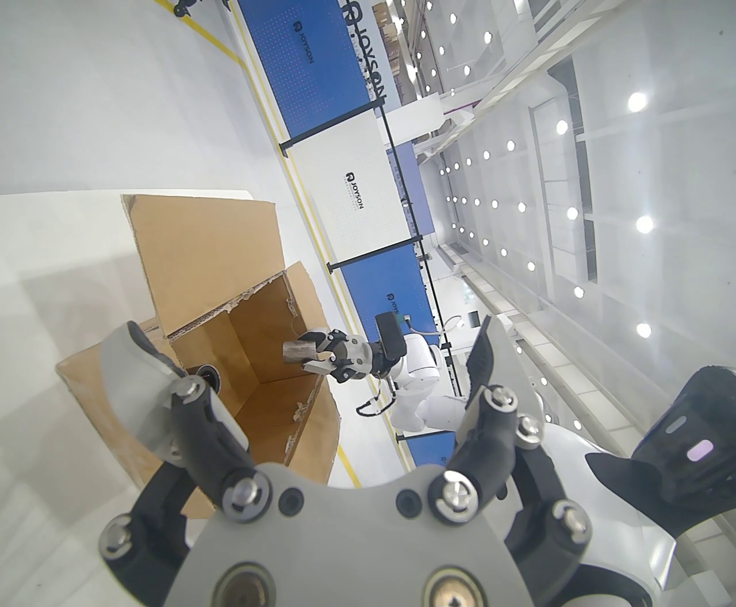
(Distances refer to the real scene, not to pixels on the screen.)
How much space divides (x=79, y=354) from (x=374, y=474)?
325.0 cm

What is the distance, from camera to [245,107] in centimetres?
232.6

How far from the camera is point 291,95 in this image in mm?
2656

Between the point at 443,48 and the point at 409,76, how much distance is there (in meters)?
1.450

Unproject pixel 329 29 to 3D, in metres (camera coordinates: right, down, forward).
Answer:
(-0.207, -2.577, 2.391)

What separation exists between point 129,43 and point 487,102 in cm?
630.9

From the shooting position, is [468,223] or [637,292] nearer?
[637,292]

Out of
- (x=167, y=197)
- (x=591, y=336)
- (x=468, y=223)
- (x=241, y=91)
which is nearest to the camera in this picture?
(x=167, y=197)

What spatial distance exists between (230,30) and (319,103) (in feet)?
3.485

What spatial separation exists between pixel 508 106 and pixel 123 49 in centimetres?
682.5

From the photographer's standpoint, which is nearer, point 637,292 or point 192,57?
point 192,57

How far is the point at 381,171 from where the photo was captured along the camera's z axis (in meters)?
2.780

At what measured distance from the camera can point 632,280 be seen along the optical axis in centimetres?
408.7

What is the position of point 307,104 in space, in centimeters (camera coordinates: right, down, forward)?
(-44.1, -202.6, 267.3)

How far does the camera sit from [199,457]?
6.9cm

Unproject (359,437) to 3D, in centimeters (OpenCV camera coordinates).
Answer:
(7.1, 133.0, 282.8)

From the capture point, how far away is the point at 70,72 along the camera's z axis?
0.916 metres

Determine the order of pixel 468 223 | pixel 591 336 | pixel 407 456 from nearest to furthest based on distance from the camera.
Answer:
pixel 407 456
pixel 591 336
pixel 468 223

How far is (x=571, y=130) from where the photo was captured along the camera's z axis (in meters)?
4.374

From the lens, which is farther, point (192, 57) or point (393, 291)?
point (393, 291)

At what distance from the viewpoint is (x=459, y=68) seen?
590.0cm

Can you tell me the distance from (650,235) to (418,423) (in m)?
5.291

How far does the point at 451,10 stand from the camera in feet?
17.700
